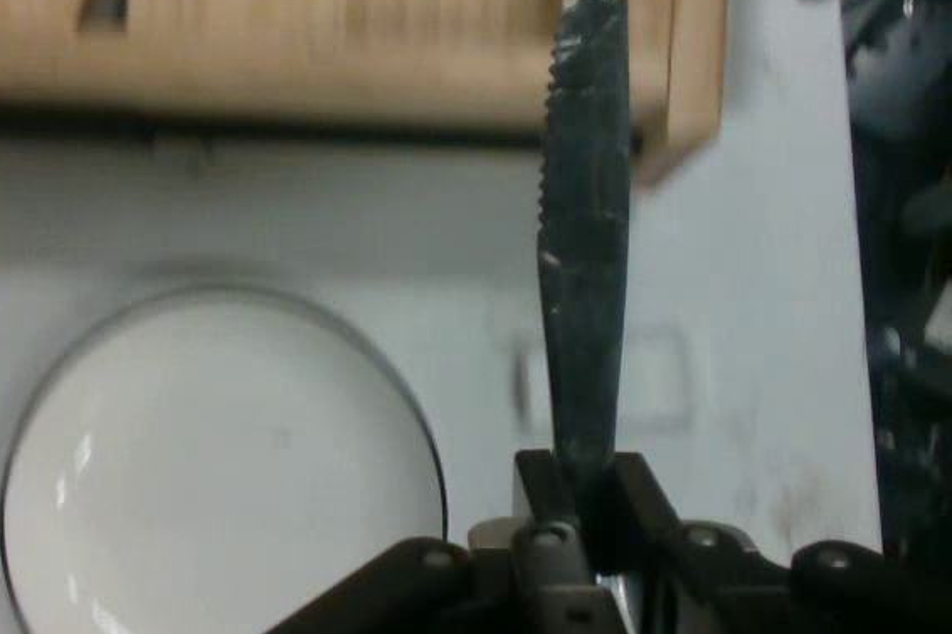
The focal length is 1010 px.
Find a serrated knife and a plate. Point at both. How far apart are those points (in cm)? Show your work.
Serrated knife: at (586, 243), depth ~ 16.7 cm
Plate: at (214, 495), depth ~ 42.4 cm
Difference in the image plane ~ 14.0 cm
Depth difference = 42.4 - 16.7 = 25.7 cm
Total distance = sqrt(difference in the image plane**2 + depth difference**2) = sqrt(14.0**2 + 25.7**2) = 29.3 cm
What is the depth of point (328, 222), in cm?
43.2
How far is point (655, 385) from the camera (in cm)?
41.9
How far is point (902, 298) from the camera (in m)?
0.76
